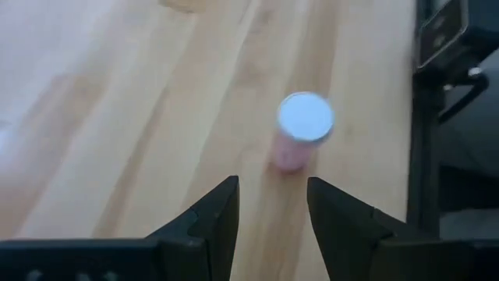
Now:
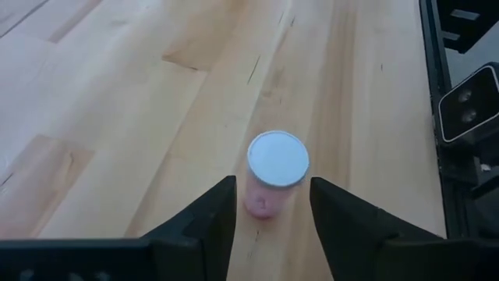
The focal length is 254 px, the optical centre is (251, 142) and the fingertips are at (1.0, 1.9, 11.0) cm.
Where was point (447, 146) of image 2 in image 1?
[420, 71]
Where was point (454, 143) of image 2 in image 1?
[425, 68]
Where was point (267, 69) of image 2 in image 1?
[255, 12]
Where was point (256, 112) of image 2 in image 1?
[244, 48]
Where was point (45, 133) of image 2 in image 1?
[61, 74]
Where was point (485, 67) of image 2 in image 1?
out of view
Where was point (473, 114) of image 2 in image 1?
[442, 38]
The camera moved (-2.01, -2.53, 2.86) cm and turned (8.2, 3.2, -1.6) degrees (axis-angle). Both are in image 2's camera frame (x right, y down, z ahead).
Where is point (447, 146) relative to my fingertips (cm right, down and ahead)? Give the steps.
In image 1: (420, 71)
Lens distortion: small
Without the rotation = (420, 71) rotated by (-8.2, -3.2, 1.6) degrees = (397, 115)
Parallax in x = 397 − 447 = -50 px
Pixels from centre = 397 − 251 = 146 px
Depth = (focal length × move right − pixels from centre × move ahead) / parallax = (254 × (-2.01) − 146 × 2.86) / (-50) = (-510.54 − 417.56) / (-50) = -928.1 / (-50) = 18.6 cm
Right of the camera ≈ 14.6 cm
Down from the camera ≈ 0.3 cm
From the fingertips = (right, down, depth) − fingertips = (14.6, 0.3, 18.6) − (1.0, 1.9, 11.0) = (13.6, -1.6, 7.6) cm
Between the fingers? no
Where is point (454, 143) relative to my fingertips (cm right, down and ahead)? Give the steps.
In image 1: (425, 68)
Lens distortion: small
Without the rotation = (425, 68) rotated by (-8.2, -3.2, 1.6) degrees = (402, 112)
Parallax in x = 402 − 454 = -52 px
Pixels from centre = 402 − 251 = 151 px
Depth = (focal length × move right − pixels from centre × move ahead) / parallax = (254 × (-2.01) − 151 × 2.86) / (-52) = (-510.54 − 431.86) / (-52) = -942.4 / (-52) = 18.1 cm
Right of the camera ≈ 14.7 cm
Down from the camera ≈ 0.0 cm
From the fingertips = (right, down, depth) − fingertips = (14.7, 0.0, 18.1) − (1.0, 1.9, 11.0) = (13.7, -1.9, 7.1) cm
Between the fingers? no
